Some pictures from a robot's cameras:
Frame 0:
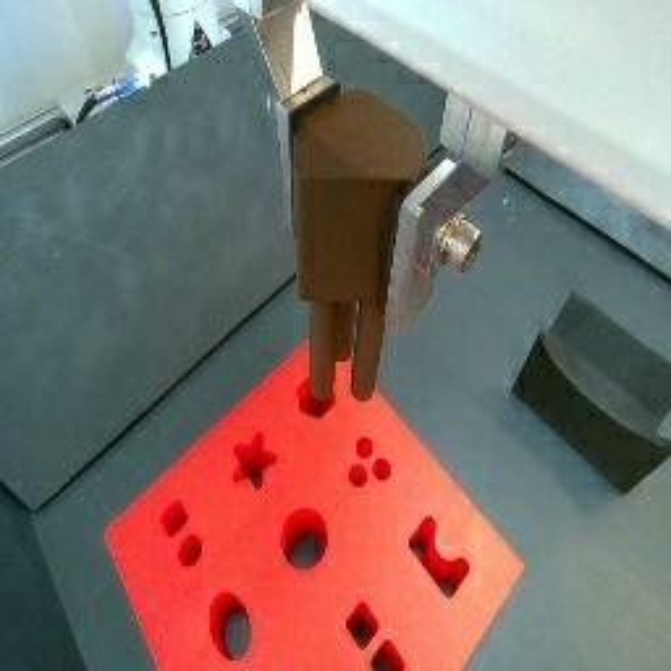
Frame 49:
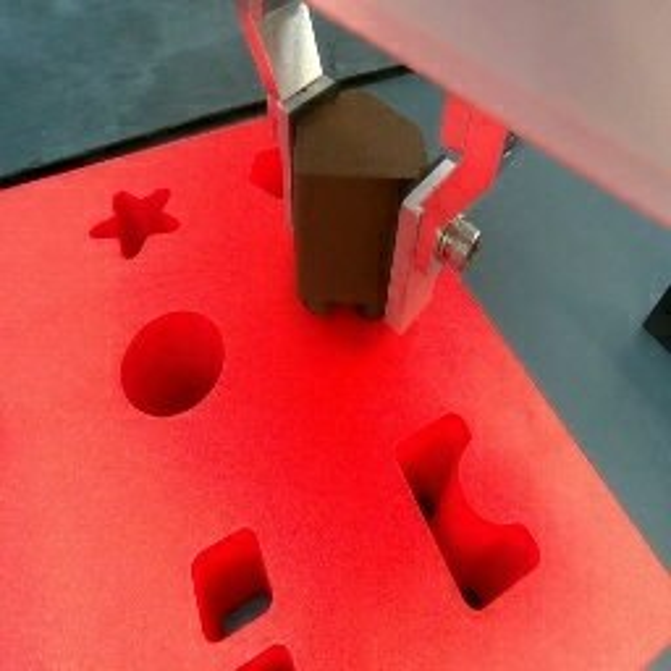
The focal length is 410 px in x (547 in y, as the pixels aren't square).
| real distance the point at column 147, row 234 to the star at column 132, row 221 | 0.3 in |
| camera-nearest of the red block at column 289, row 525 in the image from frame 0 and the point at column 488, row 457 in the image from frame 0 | the red block at column 289, row 525 in the image from frame 0 |
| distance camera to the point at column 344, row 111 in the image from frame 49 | 5.1 in |
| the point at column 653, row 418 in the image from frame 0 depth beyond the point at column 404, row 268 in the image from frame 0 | 11.1 in |
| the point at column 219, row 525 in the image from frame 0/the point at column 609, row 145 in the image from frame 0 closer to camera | the point at column 609, row 145 in the image from frame 0 |
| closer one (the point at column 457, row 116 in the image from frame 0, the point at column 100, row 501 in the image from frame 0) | the point at column 457, row 116 in the image from frame 0 |
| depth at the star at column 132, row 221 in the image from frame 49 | 7.6 in |
